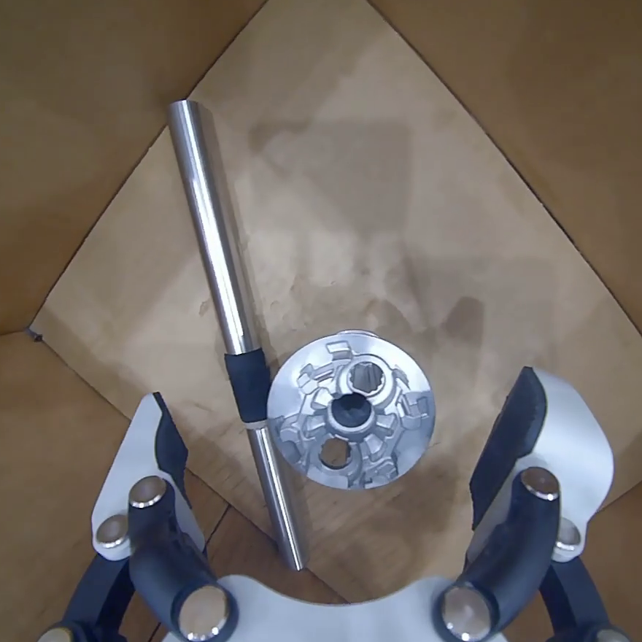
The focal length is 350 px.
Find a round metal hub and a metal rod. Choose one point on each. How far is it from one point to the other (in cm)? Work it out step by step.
Round metal hub: pixel (348, 388), depth ≈ 14.5 cm
Metal rod: pixel (189, 120), depth ≈ 13.7 cm
Difference across the image ≈ 12.8 cm
Depth difference = 14.5 - 13.7 = 0.8 cm
Distance = √(difference across the image² + depth difference²) = √(12.8² + 0.8²) = 12.8 cm
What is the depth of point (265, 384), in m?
0.169
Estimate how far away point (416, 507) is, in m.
0.201
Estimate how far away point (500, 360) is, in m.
0.178
